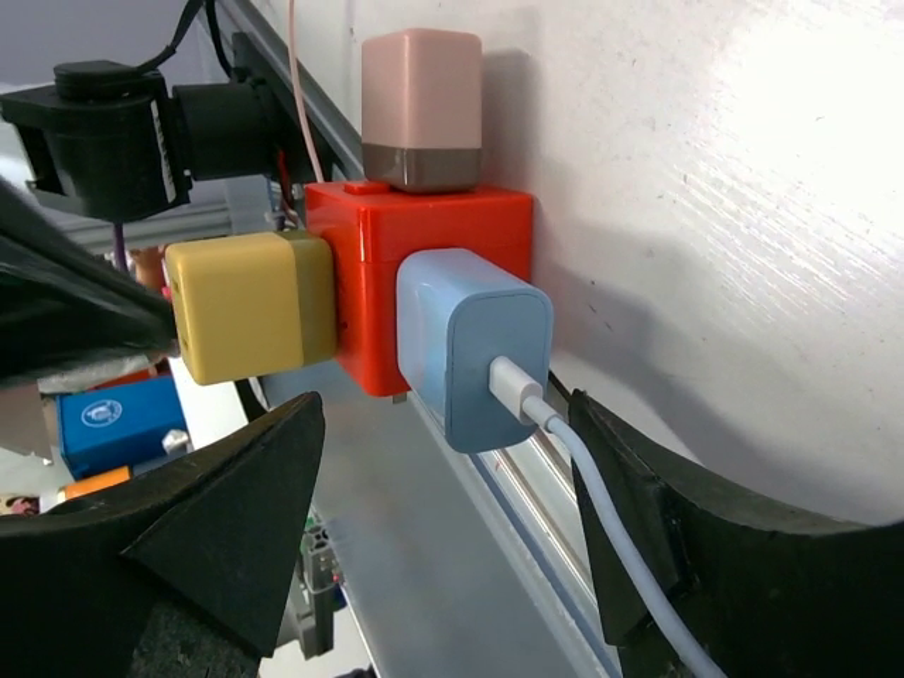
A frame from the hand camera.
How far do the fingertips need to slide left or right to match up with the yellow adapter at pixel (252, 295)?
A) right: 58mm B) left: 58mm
B
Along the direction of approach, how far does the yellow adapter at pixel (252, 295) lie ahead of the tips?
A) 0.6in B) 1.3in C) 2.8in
B
